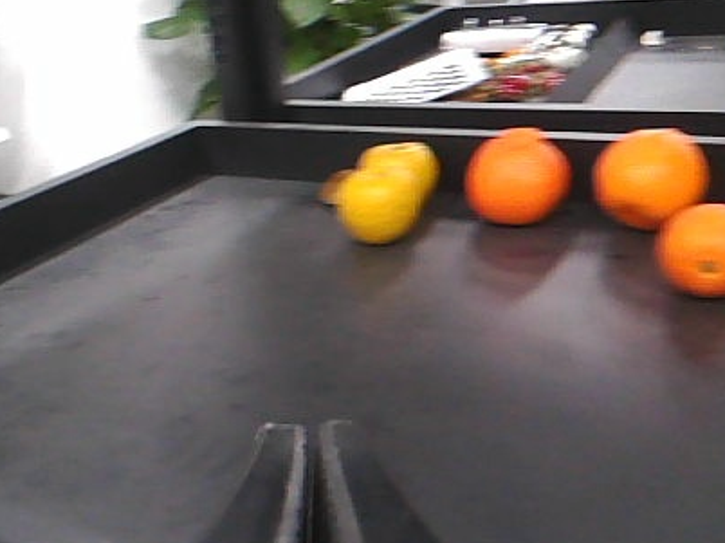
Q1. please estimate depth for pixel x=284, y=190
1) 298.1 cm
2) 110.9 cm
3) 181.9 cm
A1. 2) 110.9 cm

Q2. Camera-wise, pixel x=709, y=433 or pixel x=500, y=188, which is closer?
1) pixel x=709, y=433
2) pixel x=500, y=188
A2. 1) pixel x=709, y=433

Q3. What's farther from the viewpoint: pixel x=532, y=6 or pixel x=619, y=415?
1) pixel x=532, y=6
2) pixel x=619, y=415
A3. 1) pixel x=532, y=6

